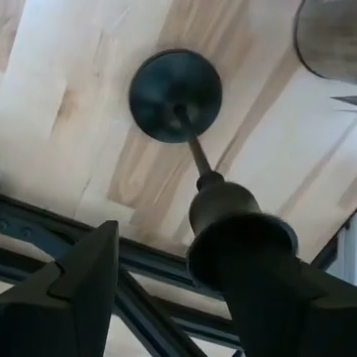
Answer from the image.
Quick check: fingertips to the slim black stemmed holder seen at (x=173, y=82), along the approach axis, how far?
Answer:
about 5.6 inches
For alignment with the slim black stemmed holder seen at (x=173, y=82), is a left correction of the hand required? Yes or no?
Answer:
no
